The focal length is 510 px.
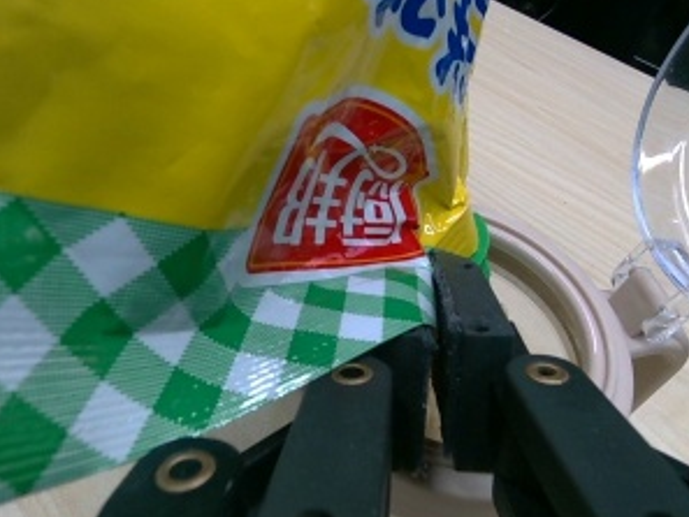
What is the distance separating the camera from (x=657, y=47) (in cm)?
174.2

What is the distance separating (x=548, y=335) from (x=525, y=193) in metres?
0.201

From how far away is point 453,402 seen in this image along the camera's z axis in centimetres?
7.3

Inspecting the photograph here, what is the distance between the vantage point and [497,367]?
0.235ft

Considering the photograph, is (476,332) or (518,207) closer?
(476,332)

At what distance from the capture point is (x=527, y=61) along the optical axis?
0.440 meters

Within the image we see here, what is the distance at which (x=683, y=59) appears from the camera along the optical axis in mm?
111

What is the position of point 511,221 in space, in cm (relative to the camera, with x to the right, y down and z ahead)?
(4.5, -1.0, 13.4)

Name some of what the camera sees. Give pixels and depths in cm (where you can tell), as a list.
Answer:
- yellow snack bag (117, 158)
- beige jar (583, 321): 11.4 cm

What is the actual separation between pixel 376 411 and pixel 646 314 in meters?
0.085

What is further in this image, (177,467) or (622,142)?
(622,142)

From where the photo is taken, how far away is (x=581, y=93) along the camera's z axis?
41.2 cm

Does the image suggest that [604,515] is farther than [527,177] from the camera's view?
No

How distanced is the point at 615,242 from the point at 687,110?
0.607 feet

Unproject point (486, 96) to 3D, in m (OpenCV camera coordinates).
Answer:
(0.109, -0.125, 0.382)

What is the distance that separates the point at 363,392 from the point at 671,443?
195 mm

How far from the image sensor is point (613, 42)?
1.570 meters

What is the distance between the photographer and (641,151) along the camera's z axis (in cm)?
11.8
